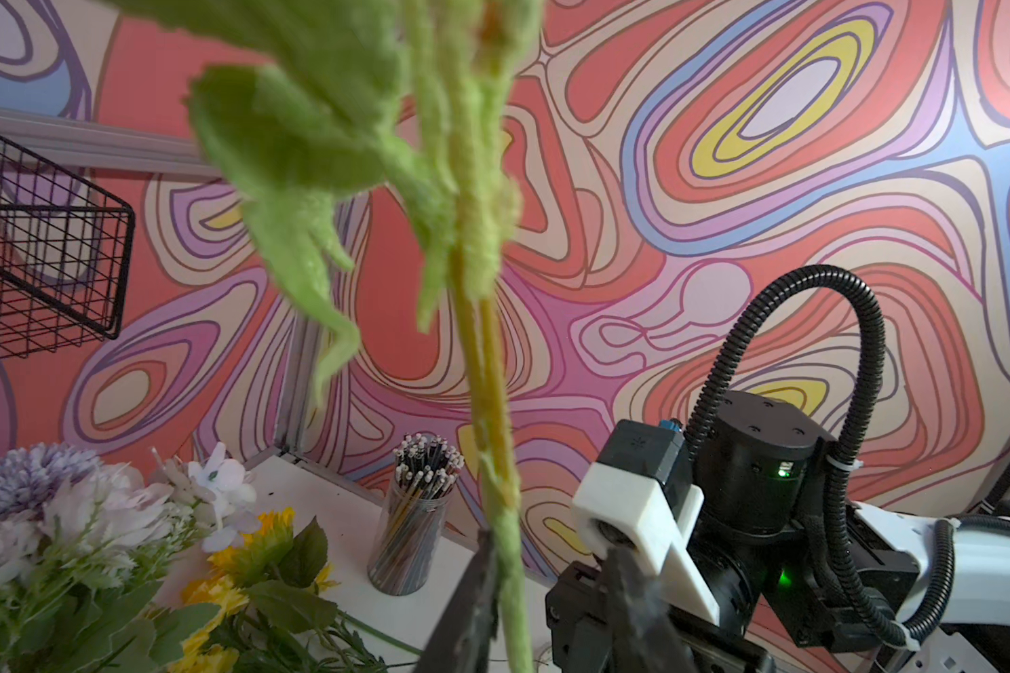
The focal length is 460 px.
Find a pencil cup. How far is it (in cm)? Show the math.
Location: (413, 517)
Opposite edges: (376, 532), (434, 549)
Size in the image = √((434 − 376)² + (549 − 532)²) = 60 px
Physical size ≈ 8.0 cm
Distance = focal length × physical size ÷ size in the image = 460 × 8.0 ÷ 60 = 61.3 cm
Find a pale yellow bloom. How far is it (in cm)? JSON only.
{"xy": [214, 663], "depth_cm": 43.5}
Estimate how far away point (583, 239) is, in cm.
64.1
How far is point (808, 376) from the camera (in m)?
0.619
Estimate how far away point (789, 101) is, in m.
0.553
